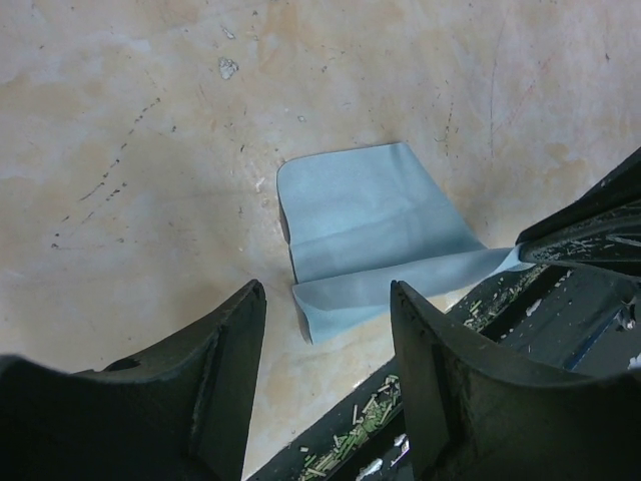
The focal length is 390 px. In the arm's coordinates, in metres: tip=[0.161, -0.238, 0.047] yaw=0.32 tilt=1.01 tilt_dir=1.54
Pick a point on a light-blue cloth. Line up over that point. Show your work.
Light-blue cloth: pixel (373, 222)
Going straight down, the gripper lands at: (292, 286)
Offset right in the image ≈ 0.046 m
Offset up in the image ≈ 0.031 m
Image right, in the arm's axes = (cos(yaw), sin(yaw)) = (cos(0.32), sin(0.32)) = (0.949, 0.315)
Image up, in the arm's axes = (-sin(yaw), cos(yaw)) = (-0.315, 0.949)
Move = offset right × image right + offset up × image up = 0.046 × (0.949, 0.315) + 0.031 × (-0.315, 0.949) = (0.034, 0.044) m
New position = tip + move = (0.161, -0.238) + (0.034, 0.044) = (0.195, -0.194) m
Length of the move = √(0.034² + 0.044²) = 0.056 m
Lined up to begin with (within 0.02 m)? 0.056 ≥ 0.02, so no
